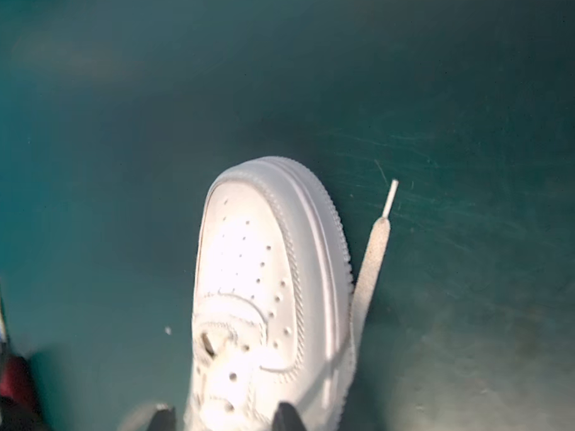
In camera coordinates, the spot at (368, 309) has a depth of 0.235 metres.
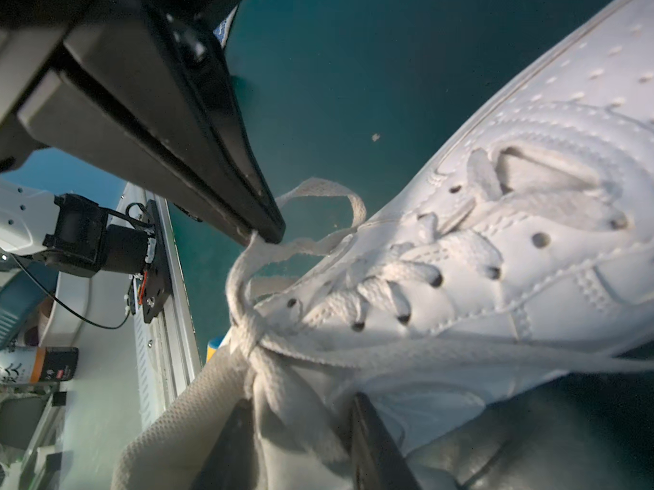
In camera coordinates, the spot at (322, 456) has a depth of 0.094 metres.
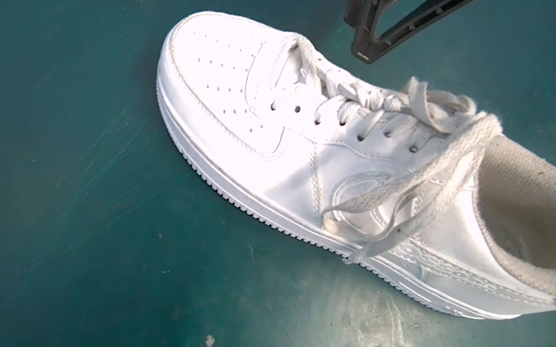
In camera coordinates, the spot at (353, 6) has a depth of 0.209 metres.
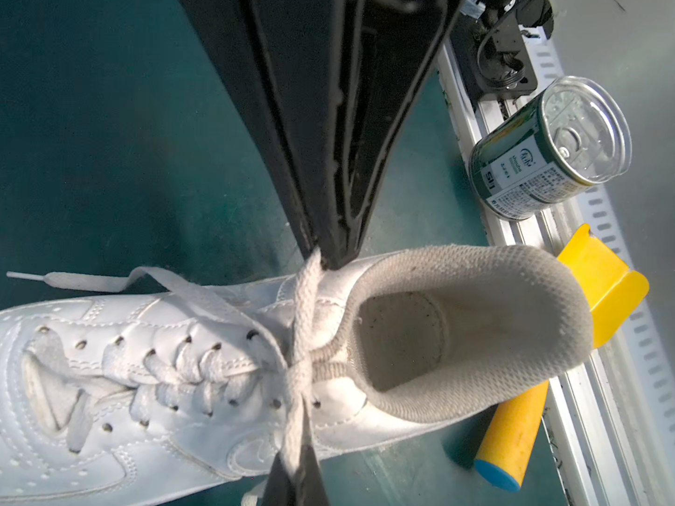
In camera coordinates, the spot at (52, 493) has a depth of 0.097 metres.
